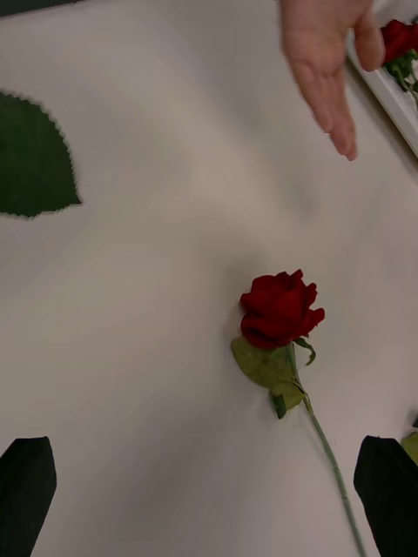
Input: Work out whether the spot at pixel <257, 217> or the spot at pixel <124, 126> is the more distant one. Answer in a sentence.
Output: The spot at pixel <257, 217> is further.
Input: From the camera, how far is the spot at pixel <346, 303>? Tell me briefly.
Output: Roughly 0.454 m from the viewpoint.
Input: From the camera, how far is the spot at pixel <232, 446>? Answer in a sentence.
Output: The camera is 0.310 m from the spot at pixel <232, 446>.
Input: What is the true 3D distance from the spot at pixel <306, 237> to the spot at pixel <346, 303>? Answer in a sentence.
Output: I get 0.103 m.
Input: Guess how far the spot at pixel <306, 237> is from the lens. Tell me briefly.
Output: Roughly 0.450 m.
Input: How far off is the spot at pixel <326, 288> from whoever took this picture? Tell me briefly.
Output: Somewhere near 0.441 m.
